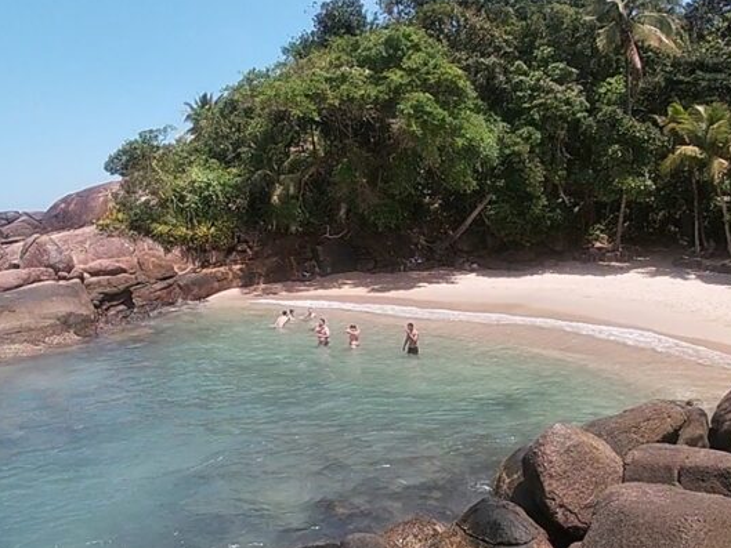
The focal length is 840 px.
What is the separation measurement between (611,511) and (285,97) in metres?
29.1

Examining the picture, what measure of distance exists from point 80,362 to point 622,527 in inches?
891

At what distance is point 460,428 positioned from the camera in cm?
1696

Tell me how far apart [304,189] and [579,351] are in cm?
1764

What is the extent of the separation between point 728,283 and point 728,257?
17.0 feet

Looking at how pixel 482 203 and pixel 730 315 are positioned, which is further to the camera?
pixel 482 203

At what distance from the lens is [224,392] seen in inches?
843

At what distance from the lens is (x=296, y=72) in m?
40.1

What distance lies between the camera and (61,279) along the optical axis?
3490 centimetres

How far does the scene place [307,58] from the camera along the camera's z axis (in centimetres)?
4172

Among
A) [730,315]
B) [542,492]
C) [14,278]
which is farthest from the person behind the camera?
[14,278]

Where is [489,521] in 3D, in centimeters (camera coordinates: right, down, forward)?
(151, 301, 1007)

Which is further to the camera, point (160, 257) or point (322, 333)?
point (160, 257)

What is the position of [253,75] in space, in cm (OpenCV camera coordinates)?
(-595, -1034, 4493)

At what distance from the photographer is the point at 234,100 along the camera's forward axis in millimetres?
43866

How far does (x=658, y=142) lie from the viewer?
1363 inches

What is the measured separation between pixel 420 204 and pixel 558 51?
29.4ft

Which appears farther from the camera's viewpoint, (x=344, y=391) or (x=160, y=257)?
(x=160, y=257)

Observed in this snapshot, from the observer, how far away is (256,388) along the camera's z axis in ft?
71.1

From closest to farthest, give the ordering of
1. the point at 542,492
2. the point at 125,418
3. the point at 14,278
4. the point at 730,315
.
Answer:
the point at 542,492
the point at 125,418
the point at 730,315
the point at 14,278

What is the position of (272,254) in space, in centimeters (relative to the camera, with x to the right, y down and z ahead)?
(-450, -89, 4041)

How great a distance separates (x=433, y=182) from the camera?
127 feet

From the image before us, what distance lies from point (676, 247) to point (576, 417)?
76.3ft
